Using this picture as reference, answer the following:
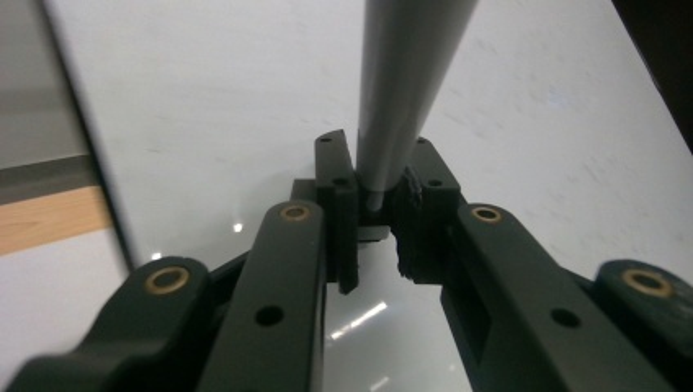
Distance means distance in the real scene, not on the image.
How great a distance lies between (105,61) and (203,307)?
0.08 m

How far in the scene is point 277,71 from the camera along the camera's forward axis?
0.12m

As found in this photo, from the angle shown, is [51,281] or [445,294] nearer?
[445,294]

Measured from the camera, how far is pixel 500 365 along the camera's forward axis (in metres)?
0.06

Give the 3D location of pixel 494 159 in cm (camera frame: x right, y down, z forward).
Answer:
(7.0, -1.8, 16.7)

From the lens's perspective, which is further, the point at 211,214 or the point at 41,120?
the point at 41,120

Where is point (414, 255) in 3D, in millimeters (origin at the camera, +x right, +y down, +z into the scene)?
(17, 15, 90)

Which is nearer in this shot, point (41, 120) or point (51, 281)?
point (51, 281)

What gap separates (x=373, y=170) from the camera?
0.09 m

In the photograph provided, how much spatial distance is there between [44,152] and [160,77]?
1.43m

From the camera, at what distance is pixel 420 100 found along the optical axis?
0.211 feet

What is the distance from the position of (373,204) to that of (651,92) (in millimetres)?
319

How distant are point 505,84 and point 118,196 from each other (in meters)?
0.19

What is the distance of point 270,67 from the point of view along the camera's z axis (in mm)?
123

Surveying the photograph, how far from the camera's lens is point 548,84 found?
21.3cm

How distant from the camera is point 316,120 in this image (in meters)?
0.13

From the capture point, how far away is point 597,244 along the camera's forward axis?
0.618 ft

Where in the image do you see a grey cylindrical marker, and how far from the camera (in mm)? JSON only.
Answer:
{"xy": [404, 90], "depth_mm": 61}
